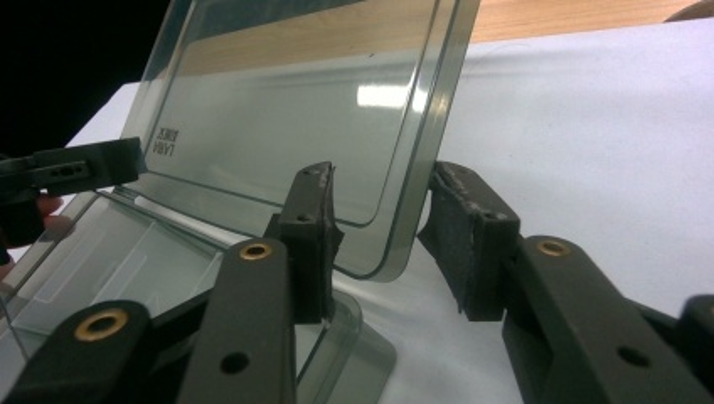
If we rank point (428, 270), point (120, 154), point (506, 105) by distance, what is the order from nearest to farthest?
point (428, 270)
point (506, 105)
point (120, 154)

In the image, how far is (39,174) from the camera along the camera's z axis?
6.86 inches

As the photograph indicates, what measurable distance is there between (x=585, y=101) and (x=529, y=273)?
9.6 centimetres

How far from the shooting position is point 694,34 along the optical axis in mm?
123

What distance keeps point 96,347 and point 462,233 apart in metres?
0.065

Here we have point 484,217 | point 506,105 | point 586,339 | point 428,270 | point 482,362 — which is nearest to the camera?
point 586,339

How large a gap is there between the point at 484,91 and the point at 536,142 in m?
0.038

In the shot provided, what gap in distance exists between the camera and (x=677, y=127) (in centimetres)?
10.9

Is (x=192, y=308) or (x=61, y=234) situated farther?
(x=61, y=234)

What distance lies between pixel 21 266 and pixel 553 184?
9.91 inches

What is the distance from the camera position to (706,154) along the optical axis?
3.97 inches

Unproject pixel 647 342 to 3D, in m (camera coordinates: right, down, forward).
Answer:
(0.038, 0.018, 0.048)

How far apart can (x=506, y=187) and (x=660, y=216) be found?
0.139 feet

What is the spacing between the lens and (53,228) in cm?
19.7

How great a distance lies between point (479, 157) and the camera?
0.138 m

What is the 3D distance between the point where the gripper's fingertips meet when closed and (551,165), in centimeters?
6.0

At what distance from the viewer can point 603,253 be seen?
0.329 feet

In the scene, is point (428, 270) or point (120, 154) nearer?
point (428, 270)

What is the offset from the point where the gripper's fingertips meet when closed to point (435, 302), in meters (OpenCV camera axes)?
(0.016, 0.026, 0.004)

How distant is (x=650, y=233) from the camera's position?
9.7cm

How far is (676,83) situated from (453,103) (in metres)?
0.074

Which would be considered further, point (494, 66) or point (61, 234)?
point (61, 234)

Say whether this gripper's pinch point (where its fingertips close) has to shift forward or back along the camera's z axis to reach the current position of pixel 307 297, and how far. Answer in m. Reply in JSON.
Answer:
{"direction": "back", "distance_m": 0.038}

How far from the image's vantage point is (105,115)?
418 millimetres

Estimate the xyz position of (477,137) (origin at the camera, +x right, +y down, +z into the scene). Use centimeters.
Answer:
(4.8, -2.5, 14.4)

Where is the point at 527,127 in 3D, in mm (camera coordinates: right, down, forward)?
(64, -28, 135)

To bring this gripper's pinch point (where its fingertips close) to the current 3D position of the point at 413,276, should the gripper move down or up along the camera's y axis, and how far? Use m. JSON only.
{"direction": "down", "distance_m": 0.019}
